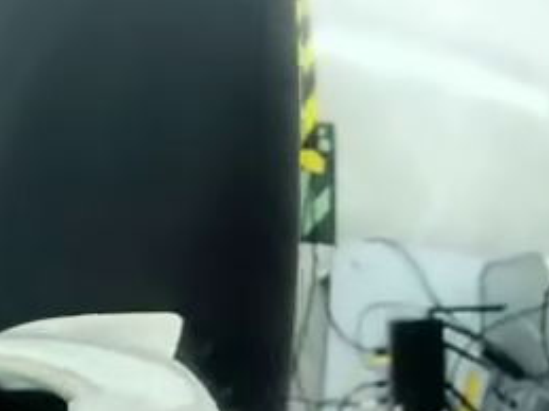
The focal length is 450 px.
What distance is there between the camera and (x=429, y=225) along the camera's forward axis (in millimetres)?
1044

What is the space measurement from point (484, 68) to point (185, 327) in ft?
4.47

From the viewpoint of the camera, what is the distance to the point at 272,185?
0.20 meters

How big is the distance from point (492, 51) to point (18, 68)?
1.44m

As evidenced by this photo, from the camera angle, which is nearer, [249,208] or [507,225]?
[249,208]

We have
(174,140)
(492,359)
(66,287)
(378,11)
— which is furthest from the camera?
(378,11)

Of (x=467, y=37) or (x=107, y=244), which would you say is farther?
(x=467, y=37)

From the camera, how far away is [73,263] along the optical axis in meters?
0.18

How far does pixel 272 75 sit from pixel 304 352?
2.405 feet

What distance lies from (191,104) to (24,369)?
0.14 m

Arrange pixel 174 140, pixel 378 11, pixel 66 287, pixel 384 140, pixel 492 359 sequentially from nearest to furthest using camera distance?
pixel 66 287 → pixel 174 140 → pixel 492 359 → pixel 384 140 → pixel 378 11

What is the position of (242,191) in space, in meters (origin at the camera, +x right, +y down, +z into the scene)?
(-0.014, -0.006, 0.198)

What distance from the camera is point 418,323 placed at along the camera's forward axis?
85.6 centimetres

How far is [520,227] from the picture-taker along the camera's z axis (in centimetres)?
111.2

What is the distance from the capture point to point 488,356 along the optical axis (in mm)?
824

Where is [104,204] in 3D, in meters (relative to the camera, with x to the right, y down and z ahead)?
(-0.073, -0.002, 0.185)

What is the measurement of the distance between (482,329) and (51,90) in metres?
0.89

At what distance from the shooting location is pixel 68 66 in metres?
0.20

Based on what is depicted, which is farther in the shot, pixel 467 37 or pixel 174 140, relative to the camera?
pixel 467 37

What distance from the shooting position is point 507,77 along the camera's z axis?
126.0 cm

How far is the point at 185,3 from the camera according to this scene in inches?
8.64

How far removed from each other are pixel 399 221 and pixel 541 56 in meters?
0.95

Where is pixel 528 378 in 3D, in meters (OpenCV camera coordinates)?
(0.502, 0.290, 0.715)
